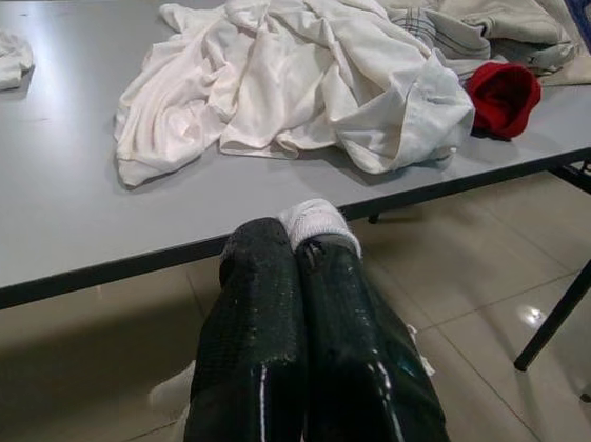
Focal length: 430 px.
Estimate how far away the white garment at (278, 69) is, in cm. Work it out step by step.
Actual size ≈ 28.4 cm
Edges: (138, 77), (439, 62)
Size in the image = √((439 − 138)² + (77 − 62)²) = 301 px
Depth = focal length × actual size ÷ size in the image = 430 × 28.4 ÷ 301 = 40.6 cm
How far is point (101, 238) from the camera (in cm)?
27.6
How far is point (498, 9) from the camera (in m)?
0.55
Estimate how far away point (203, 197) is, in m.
0.32
